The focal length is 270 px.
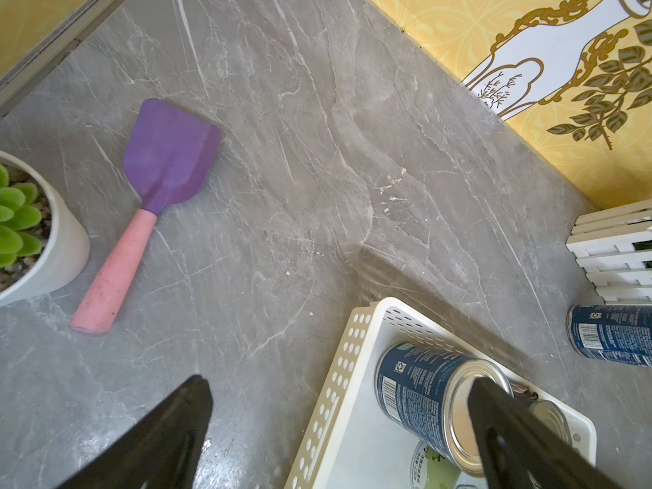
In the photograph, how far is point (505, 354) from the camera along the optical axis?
1.335 feet

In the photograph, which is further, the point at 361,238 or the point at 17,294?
the point at 361,238

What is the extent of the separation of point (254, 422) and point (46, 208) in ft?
0.77

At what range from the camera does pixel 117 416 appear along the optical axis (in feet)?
0.78

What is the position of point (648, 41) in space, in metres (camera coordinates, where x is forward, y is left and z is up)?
(0.358, -0.454, 0.267)

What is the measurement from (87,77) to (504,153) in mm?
606

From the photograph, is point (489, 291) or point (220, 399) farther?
point (489, 291)

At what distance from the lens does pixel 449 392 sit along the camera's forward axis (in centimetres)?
22.7

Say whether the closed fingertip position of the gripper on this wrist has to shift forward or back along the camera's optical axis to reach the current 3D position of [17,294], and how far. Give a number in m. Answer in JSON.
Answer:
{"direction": "forward", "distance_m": 0.072}

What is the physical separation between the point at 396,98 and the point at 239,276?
0.34 meters

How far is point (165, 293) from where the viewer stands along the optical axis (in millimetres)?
264

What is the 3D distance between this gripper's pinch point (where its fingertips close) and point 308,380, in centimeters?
22.2

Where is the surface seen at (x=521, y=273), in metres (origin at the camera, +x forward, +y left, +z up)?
(0.453, -0.333, -0.046)

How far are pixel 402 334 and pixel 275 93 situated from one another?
0.32 meters

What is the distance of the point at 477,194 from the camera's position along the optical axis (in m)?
0.45

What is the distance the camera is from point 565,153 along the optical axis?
54.0 cm

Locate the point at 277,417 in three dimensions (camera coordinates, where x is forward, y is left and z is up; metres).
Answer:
(0.282, 0.048, -0.163)

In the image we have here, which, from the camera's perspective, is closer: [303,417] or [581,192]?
[303,417]

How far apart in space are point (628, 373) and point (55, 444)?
861 millimetres

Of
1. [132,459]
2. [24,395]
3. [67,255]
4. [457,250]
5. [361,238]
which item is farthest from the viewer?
[457,250]

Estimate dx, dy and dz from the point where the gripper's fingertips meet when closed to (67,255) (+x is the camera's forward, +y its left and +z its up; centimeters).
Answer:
(10.1, 18.3, 4.1)

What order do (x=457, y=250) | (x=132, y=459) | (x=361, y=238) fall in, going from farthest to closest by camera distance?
(x=457, y=250), (x=361, y=238), (x=132, y=459)

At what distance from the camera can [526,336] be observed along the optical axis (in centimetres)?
43.1

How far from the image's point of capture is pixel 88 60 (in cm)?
27.1

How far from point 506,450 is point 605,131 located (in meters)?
0.66

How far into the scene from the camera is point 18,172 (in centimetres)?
17.6

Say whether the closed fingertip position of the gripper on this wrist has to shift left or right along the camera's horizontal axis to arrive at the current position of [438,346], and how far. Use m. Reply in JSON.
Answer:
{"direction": "right", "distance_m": 0.122}
